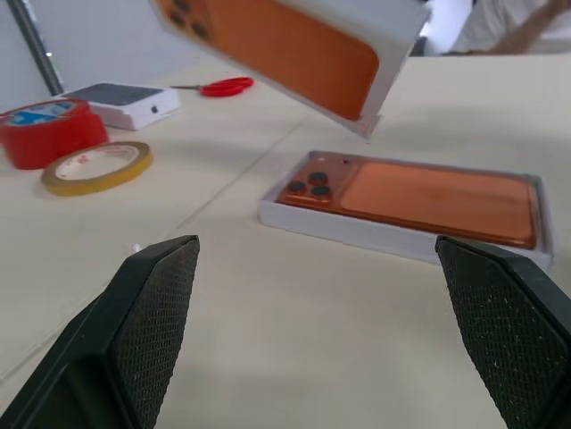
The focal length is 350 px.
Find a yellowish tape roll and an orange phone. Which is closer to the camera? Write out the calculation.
Yellowish tape roll: at (98, 169), depth ≈ 36.5 cm
Orange phone: at (326, 183), depth ≈ 25.3 cm
Comparison: 25.3 < 36.5
Answer: orange phone
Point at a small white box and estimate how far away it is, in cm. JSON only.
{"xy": [384, 237], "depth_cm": 21.5}
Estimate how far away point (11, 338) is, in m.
0.190
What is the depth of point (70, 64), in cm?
83.5
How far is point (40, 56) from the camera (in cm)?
78.9
